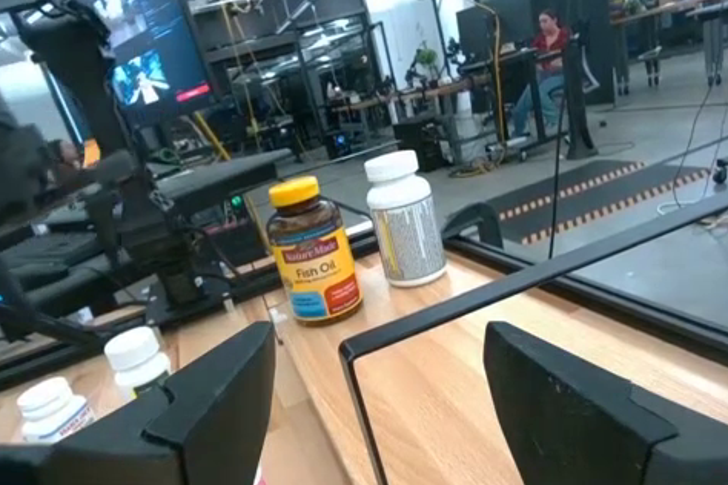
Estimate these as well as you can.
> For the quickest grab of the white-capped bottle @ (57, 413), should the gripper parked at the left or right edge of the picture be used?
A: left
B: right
A: left
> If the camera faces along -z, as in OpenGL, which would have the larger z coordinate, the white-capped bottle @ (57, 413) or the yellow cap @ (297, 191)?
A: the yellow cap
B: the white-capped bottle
B: the white-capped bottle
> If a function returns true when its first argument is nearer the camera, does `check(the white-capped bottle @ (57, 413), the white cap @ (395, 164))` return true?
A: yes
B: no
A: yes
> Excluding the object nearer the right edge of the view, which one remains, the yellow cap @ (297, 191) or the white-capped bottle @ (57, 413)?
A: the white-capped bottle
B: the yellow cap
A: the white-capped bottle
